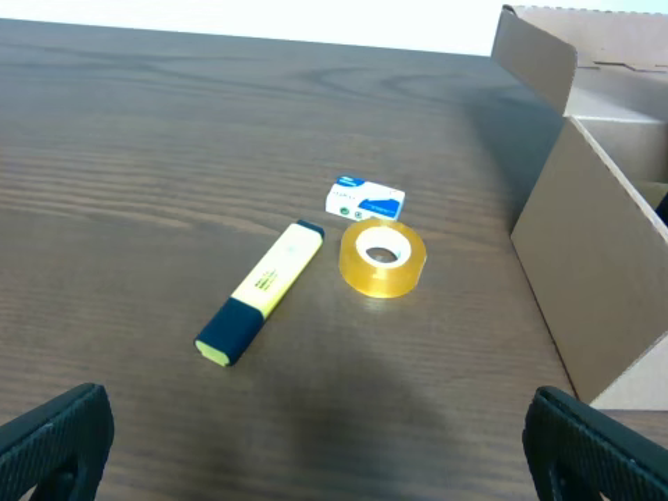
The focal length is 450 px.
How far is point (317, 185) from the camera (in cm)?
36.4
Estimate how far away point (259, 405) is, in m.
0.23
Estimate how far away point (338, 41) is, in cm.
56.6
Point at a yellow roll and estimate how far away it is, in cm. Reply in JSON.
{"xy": [377, 279], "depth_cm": 28.1}
